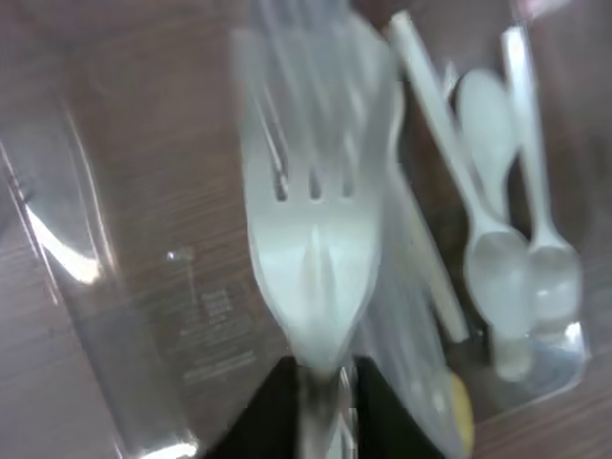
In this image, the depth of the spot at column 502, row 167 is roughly 213 mm.
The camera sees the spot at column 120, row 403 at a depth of 200 mm.
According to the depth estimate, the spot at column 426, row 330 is 212 mm from the camera.
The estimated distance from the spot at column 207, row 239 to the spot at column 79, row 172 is 63 mm.
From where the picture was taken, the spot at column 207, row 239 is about 199 mm away.
